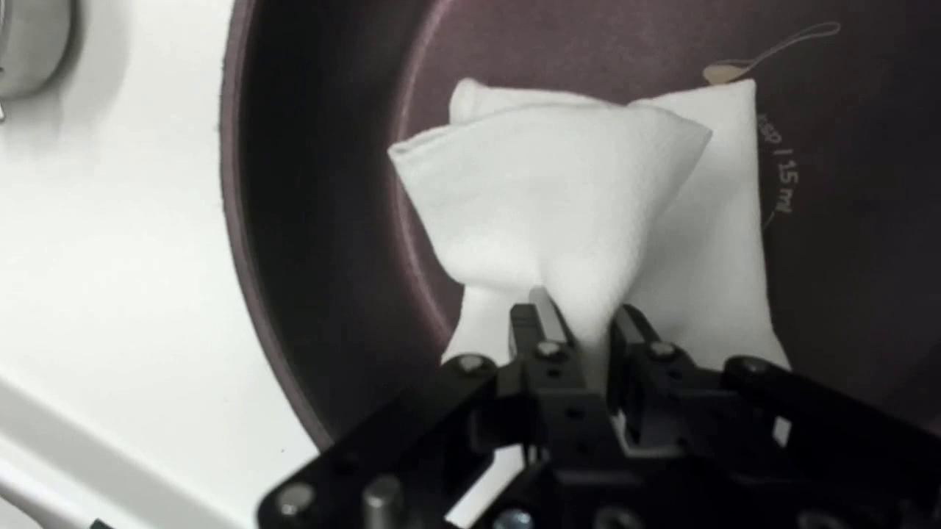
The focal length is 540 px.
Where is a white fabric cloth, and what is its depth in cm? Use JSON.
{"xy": [583, 197], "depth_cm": 14.6}
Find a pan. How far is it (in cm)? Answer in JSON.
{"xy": [344, 68], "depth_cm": 18.6}
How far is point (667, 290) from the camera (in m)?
0.16
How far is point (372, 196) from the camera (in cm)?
20.6
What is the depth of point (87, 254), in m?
0.27
